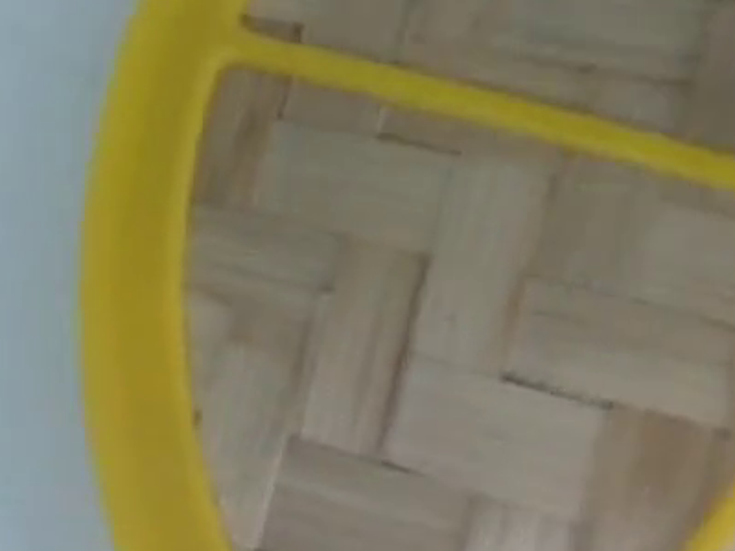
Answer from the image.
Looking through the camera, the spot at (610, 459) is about 20.2 cm away.
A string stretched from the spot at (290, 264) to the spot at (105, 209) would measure 2.5 cm.
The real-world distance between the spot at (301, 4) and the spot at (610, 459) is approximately 6.9 cm.
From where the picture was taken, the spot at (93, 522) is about 23.1 cm away.
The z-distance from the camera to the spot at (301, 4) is 21.0 cm.
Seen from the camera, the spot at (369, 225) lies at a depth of 20.7 cm.
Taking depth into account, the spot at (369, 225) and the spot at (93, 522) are 5.9 cm apart.
